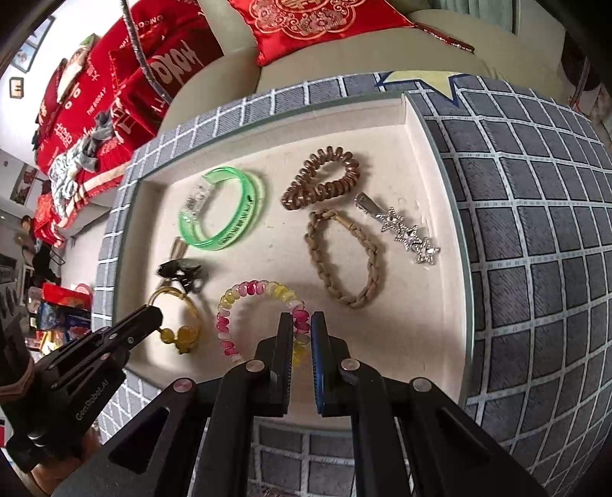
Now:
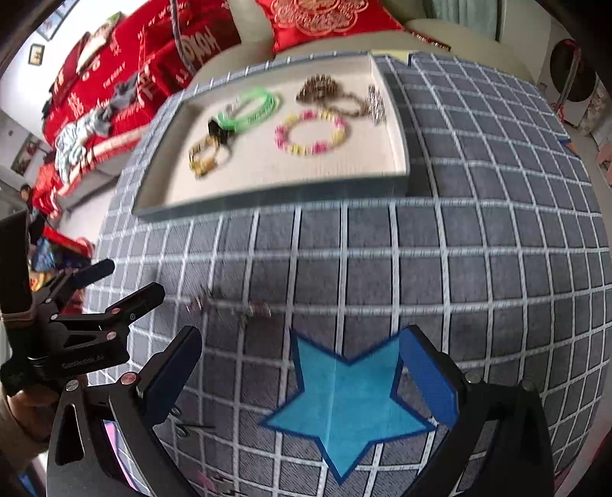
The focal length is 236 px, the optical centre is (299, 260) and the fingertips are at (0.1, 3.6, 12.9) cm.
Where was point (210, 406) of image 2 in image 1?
out of view
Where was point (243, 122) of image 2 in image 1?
[213, 246]
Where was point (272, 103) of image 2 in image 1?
[252, 199]
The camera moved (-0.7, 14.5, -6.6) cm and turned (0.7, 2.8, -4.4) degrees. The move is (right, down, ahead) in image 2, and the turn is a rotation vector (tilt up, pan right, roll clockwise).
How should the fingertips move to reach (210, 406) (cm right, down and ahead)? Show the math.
In image 1: out of view, so can't triangulate
Estimated depth ≈ 17.0 cm
Right of the camera ≈ -8.0 cm
Down from the camera ≈ 13.0 cm
Offset = (right, down, depth) − fingertips = (-8.0, 13.0, 17.0) − (0.1, 3.6, 12.9) = (-8.1, 9.4, 4.1) cm
Between the fingers? no
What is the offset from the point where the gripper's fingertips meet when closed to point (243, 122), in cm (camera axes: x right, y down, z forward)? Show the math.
In image 1: (213, 246)
Lens distortion: too large to triangulate
Estimated depth ≈ 23.6 cm
Right of the camera ≈ -6.6 cm
Down from the camera ≈ -16.1 cm
Offset = (right, down, depth) − fingertips = (-6.6, -16.1, 23.6) − (0.1, 3.6, 12.9) = (-6.7, -19.7, 10.7) cm
Between the fingers? no
